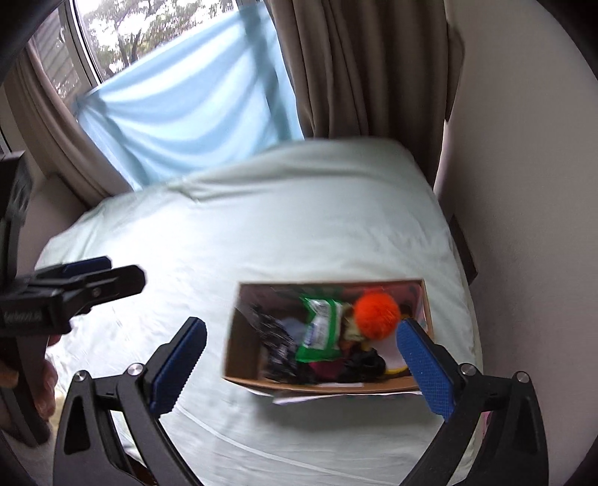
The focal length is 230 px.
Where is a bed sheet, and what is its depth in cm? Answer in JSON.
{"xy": [314, 209], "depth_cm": 56.4}
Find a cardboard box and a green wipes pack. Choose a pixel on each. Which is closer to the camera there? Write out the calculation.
Cardboard box: pixel (279, 301), depth ~ 40.4 cm
Green wipes pack: pixel (320, 343), depth ~ 29.4 cm
Depths: 29.4 < 40.4
Closer to the camera: green wipes pack
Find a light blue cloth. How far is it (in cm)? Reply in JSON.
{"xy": [210, 98], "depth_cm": 75.5}
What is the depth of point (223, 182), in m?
0.698
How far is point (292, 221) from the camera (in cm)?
55.8
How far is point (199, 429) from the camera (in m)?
0.320
